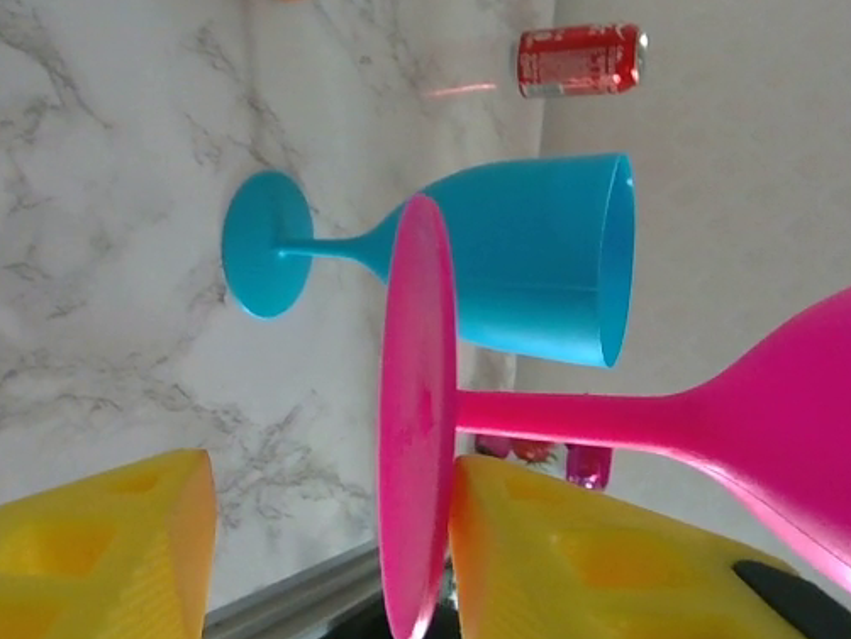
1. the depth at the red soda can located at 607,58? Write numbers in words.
sixty centimetres
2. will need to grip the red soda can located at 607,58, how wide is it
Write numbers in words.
six centimetres
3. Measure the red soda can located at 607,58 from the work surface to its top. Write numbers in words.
eleven centimetres
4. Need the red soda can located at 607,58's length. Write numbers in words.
eleven centimetres
